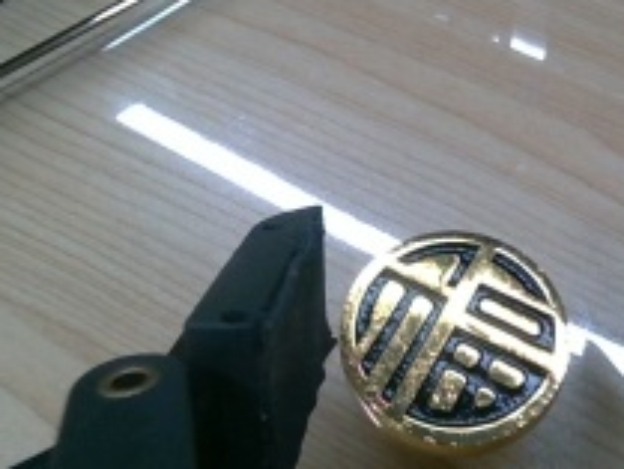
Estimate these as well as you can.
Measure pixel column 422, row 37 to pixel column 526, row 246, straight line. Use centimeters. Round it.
7 centimeters

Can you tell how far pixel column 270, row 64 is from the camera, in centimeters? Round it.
16 centimeters

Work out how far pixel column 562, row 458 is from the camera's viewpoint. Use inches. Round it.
4 inches

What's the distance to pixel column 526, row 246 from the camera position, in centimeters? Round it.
13 centimeters

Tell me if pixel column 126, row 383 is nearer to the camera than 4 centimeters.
No

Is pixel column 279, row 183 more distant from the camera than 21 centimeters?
No

